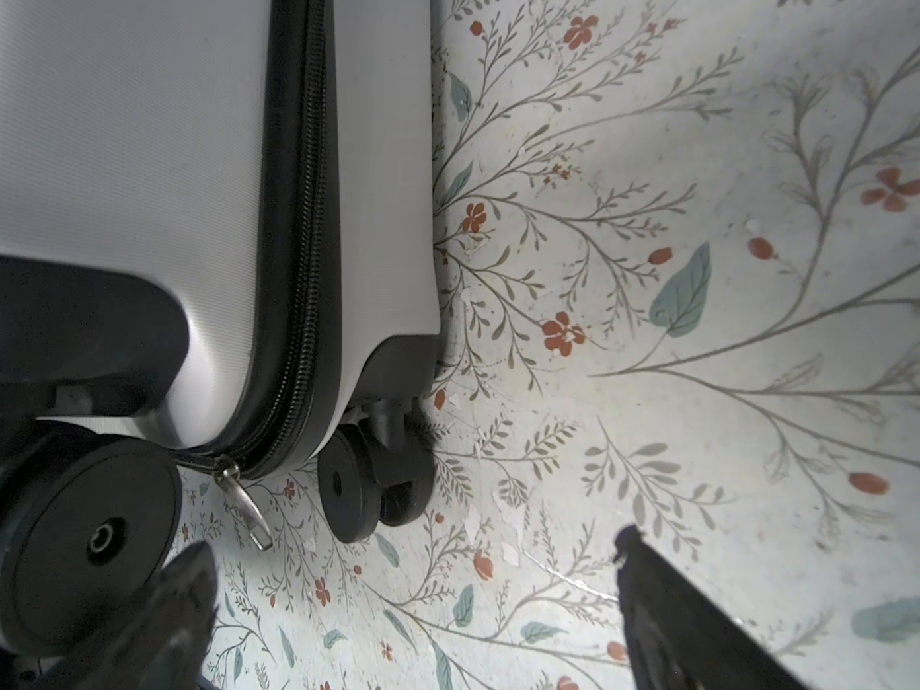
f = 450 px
to reach the metal zipper slider do the jaws go right? -> no
to reach the luggage do the jaws go right? -> no
The luggage: how far above or below the gripper axis, as the wrist camera sees it? -> The gripper-frame vertical offset from the gripper line to the luggage comes out to 4.0 centimetres up.
